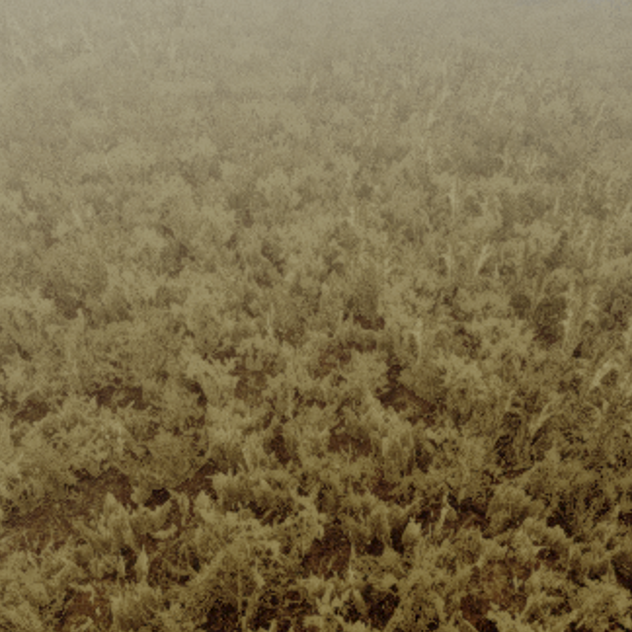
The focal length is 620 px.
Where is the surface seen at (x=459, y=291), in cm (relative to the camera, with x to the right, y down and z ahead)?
(153, -23, 651)

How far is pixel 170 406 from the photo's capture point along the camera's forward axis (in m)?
5.04

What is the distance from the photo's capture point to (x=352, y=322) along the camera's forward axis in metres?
6.13

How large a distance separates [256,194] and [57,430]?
13.7ft

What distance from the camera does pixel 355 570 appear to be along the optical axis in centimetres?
383

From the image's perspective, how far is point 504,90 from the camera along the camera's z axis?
37.1ft

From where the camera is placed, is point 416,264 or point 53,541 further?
point 416,264

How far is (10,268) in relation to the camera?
668cm

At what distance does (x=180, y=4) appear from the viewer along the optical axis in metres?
13.5

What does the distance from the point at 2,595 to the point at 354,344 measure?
11.7 ft

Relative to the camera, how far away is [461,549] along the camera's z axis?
4315mm

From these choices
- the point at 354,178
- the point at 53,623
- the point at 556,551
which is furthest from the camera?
the point at 354,178

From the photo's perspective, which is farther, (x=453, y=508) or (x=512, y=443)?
(x=512, y=443)

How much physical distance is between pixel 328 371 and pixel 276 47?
31.2 ft

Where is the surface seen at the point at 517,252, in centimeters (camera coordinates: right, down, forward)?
(210, -63, 636)

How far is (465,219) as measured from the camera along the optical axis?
7.86 meters

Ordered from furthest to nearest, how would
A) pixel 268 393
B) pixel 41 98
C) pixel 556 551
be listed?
pixel 41 98, pixel 268 393, pixel 556 551

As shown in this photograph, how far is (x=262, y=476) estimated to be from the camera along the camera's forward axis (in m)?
4.57

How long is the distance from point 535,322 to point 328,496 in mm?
3025

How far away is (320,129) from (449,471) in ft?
21.9

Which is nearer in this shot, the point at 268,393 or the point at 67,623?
the point at 67,623

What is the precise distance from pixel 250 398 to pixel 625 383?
3222 mm

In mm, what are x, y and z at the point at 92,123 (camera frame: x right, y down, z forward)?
(-2950, -2523, 9283)
